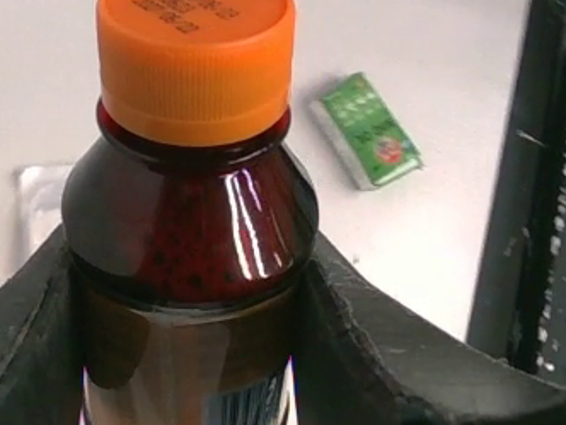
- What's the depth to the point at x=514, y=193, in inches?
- 17.9 in
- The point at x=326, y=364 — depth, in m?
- 0.082 m
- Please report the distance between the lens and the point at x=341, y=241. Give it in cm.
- 40.3 cm
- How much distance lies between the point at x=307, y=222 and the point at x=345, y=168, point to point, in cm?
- 30.0 cm
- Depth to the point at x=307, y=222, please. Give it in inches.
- 4.6 in
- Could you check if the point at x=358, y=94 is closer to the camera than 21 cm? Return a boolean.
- False
